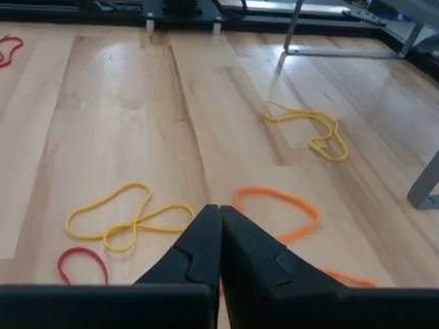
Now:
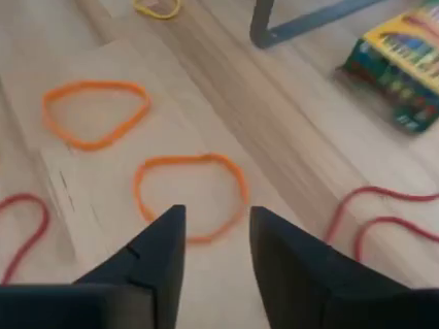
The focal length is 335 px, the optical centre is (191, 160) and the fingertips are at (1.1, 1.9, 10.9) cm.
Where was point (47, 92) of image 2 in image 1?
[240, 188]
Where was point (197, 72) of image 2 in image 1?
[356, 210]
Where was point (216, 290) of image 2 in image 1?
out of view
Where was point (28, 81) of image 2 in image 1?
[225, 175]
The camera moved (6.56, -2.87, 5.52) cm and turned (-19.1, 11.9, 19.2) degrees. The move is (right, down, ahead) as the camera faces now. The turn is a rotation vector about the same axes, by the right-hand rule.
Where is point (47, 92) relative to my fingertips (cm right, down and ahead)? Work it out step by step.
In image 1: (240, 188)
Lens distortion: small
With the camera's turn undone = (240, 188) rotated by (19.1, -11.9, -19.2) degrees = (159, 70)
Disparity in x = 159 - 47 = 112 px
Pixels from centre = 159 - 191 = -32 px
Depth = (focal length × move right - pixels from centre × move ahead) / disparity = (335 × 6.56 - (-32) × 5.52) / 112 = (2197.6 - (-176.64)) / 112 = 2374.24 / 112 = 21.2 cm
Right of the camera = (x - centre x) × depth / focal length = (47 - 191) × 21.2 / 335 = -9.1 cm
Down from the camera = (y - centre y) × depth / focal length = (92 - 160) × 21.2 / 335 = -4.3 cm
From the fingertips = (right, down, depth) - fingertips = (-9.1, -4.3, 21.2) - (1.1, 1.9, 10.9) = (-10.2, -6.2, 10.3) cm
Is that point where the fingertips would close? no
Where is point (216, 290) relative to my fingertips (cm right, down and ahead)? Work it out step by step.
In image 1: out of view, so can't triangulate
Depth ≈ 16.0 cm
Right of the camera = (x - centre x) × depth / focal length = (216 - 191) × 16.0 / 335 = 1.2 cm
Down from the camera = (y - centre y) × depth / focal length = (290 - 160) × 16.0 / 335 = 6.2 cm
From the fingertips = (right, down, depth) - fingertips = (1.2, 6.2, 16.0) - (1.1, 1.9, 10.9) = (0.1, 4.3, 5.1) cm
Is that point where the fingertips would close? no
